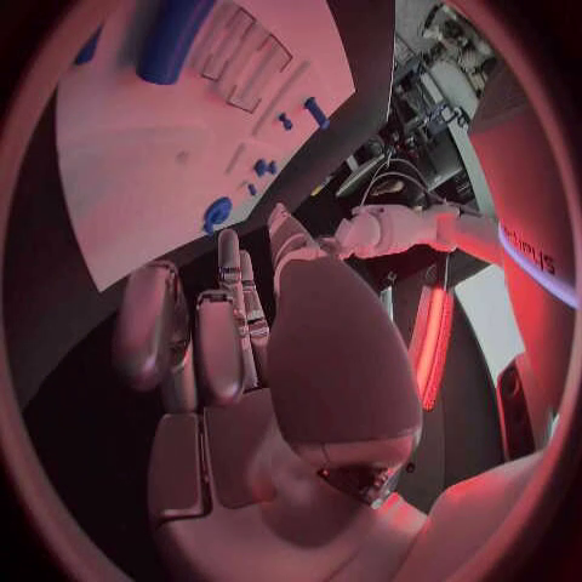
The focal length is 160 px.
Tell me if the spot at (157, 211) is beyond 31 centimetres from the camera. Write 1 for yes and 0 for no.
0
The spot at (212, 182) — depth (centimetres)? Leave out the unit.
22.2
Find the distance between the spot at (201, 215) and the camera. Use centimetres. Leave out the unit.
27.4
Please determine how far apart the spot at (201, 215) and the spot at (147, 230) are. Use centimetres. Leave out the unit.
11.2
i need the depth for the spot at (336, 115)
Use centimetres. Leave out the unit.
26.1
